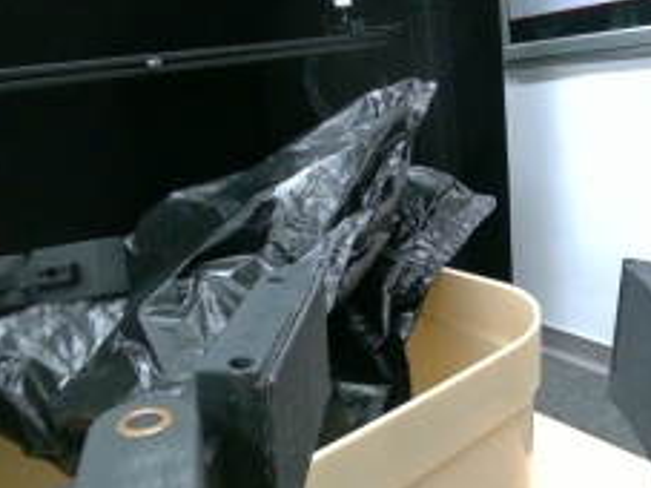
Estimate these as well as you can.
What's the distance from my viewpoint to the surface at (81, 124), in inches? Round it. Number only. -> 54
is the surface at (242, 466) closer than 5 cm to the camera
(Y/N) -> N
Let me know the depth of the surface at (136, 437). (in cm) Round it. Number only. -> 7
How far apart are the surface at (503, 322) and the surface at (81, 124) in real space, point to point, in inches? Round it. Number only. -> 52
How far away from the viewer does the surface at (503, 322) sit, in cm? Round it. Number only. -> 22
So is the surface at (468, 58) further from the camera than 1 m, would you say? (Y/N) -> Y
